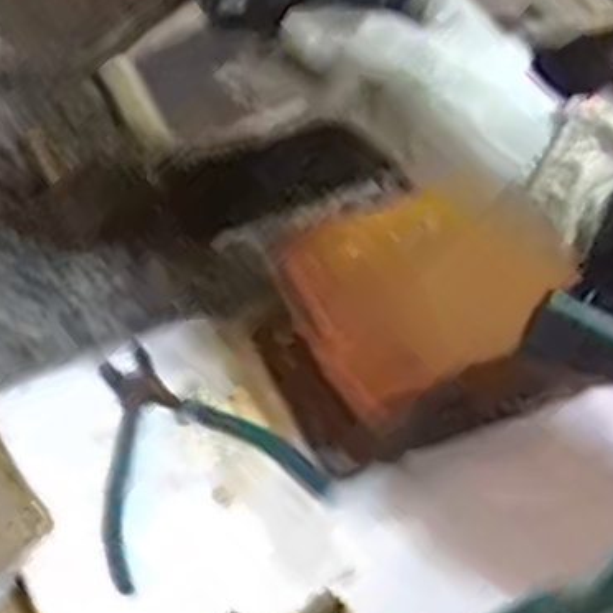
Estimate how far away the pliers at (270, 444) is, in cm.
62.4
